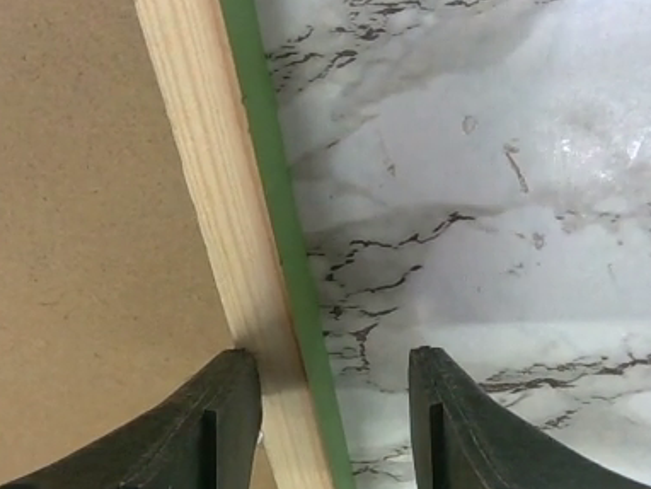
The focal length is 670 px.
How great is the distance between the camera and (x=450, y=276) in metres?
0.153

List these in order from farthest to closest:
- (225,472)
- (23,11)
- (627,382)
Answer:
(627,382)
(23,11)
(225,472)

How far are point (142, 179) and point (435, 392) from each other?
0.257 feet

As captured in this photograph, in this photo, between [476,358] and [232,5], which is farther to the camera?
[476,358]

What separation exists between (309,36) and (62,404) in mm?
118

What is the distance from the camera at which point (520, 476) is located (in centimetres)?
7.6

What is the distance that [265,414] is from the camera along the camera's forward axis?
0.156 meters

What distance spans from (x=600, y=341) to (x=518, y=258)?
0.100 ft

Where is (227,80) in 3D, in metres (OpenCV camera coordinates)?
(-0.017, -0.028, 0.118)

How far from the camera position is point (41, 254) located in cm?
15.9

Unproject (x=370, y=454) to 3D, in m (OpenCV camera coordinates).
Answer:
(0.013, 0.059, 0.184)

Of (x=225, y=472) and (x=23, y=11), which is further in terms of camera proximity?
(x=23, y=11)

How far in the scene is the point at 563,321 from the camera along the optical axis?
15.3 centimetres

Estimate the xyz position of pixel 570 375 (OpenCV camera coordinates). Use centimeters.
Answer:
(6.0, 3.2, 16.1)

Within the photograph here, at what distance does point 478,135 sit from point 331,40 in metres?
0.035

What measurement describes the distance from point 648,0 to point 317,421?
0.112 m

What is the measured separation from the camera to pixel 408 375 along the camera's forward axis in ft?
0.553

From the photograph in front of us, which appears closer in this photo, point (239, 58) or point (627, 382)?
point (239, 58)

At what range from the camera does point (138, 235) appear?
0.153 meters

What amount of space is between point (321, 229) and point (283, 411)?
43 millimetres

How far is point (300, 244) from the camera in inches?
5.95

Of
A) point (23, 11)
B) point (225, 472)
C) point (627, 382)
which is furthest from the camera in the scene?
point (627, 382)

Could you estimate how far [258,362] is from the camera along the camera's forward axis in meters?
0.148
